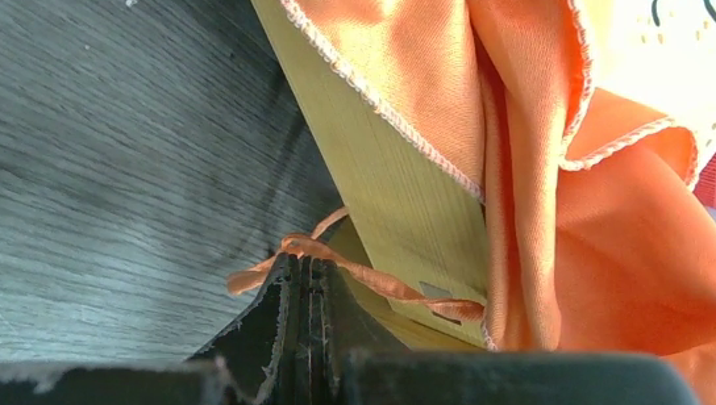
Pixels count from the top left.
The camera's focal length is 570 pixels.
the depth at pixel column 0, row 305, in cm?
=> 14.6 cm
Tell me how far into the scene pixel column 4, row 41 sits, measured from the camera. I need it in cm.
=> 13.1 cm
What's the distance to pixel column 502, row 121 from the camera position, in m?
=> 0.127 m
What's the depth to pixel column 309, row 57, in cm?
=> 13.5 cm
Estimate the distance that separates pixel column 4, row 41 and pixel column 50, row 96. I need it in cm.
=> 1.8 cm
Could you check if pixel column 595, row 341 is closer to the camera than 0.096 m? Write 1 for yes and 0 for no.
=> 0
